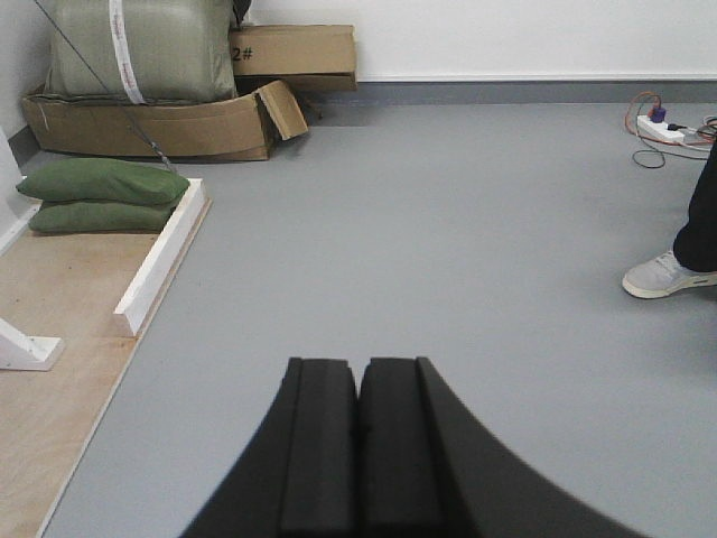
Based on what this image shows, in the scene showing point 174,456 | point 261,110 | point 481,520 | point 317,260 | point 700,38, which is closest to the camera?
point 481,520

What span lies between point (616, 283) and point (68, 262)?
61.13 inches

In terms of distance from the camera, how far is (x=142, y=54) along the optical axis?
6.237 feet

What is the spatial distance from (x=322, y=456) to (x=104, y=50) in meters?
2.119

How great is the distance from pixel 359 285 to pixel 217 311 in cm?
38.6

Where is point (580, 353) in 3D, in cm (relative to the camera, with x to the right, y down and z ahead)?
(52.9, 24.4, 133.1)

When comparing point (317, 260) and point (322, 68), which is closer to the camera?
point (317, 260)

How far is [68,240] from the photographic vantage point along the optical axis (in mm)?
1727

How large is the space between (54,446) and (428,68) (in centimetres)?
202.4

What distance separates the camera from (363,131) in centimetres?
235.0

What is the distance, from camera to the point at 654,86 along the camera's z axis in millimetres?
2454

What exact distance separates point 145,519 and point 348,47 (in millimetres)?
1756

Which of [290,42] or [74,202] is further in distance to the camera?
[290,42]

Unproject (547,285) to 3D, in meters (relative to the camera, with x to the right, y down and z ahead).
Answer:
(0.518, 0.094, 1.533)

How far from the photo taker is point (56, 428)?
3.853 ft

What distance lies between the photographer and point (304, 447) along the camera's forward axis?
102 mm

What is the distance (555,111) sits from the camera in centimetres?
245.7

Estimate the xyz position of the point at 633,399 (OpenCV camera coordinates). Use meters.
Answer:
(0.598, 0.323, 1.221)

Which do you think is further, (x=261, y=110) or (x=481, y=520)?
(x=261, y=110)

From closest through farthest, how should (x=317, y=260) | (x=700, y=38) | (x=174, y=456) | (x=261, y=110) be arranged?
(x=174, y=456)
(x=317, y=260)
(x=261, y=110)
(x=700, y=38)

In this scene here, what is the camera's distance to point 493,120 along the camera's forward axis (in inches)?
94.83

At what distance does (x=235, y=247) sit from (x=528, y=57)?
1557mm

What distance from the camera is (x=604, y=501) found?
3.403 ft
